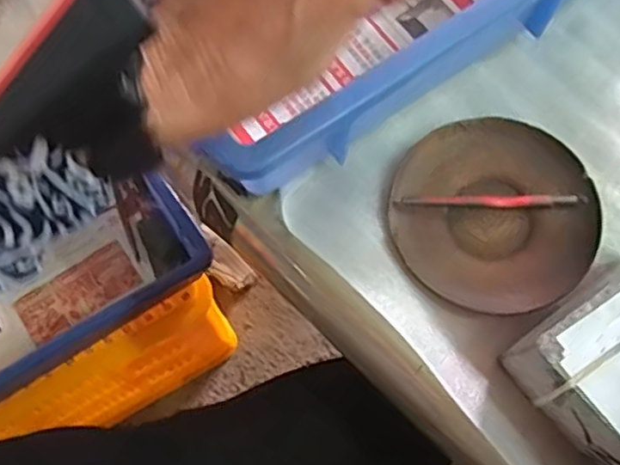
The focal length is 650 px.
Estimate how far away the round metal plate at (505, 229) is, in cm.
36.6
